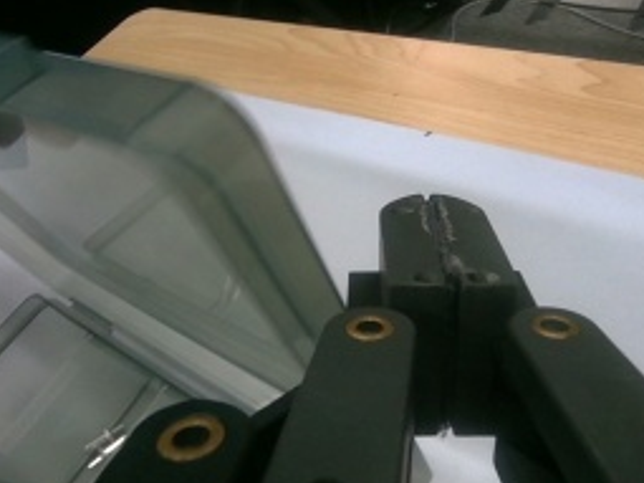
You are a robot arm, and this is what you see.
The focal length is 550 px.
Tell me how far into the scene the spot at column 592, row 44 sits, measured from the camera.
Roughly 52.1 inches

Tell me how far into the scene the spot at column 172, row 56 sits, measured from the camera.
Roughly 19.0 inches

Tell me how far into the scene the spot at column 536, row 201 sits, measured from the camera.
Roughly 9.4 inches

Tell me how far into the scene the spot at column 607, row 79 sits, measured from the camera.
Roughly 11.7 inches

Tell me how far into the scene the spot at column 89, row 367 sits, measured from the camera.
Roughly 9.0 inches

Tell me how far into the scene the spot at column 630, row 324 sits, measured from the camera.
Roughly 7.5 inches

